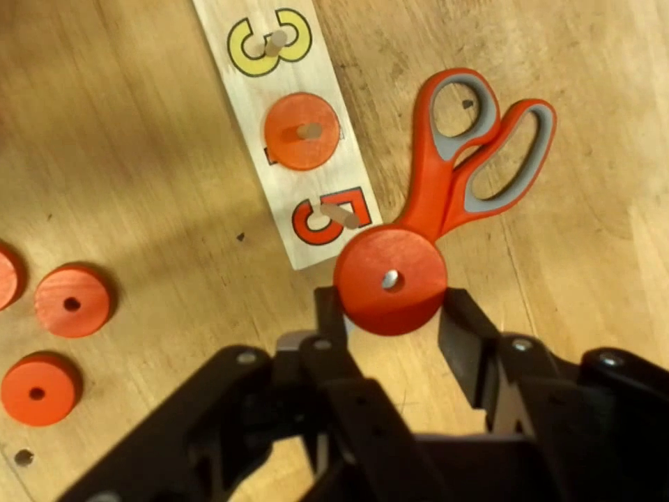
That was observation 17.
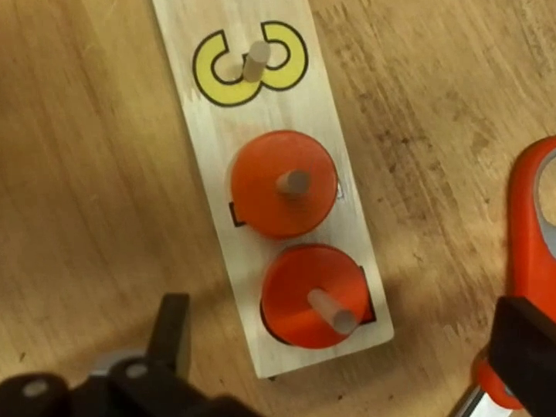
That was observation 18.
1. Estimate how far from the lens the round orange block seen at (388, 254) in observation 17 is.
About 0.167 metres.
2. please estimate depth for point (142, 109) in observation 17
About 0.242 metres.
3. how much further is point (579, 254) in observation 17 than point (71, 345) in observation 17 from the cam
About 0.063 metres.
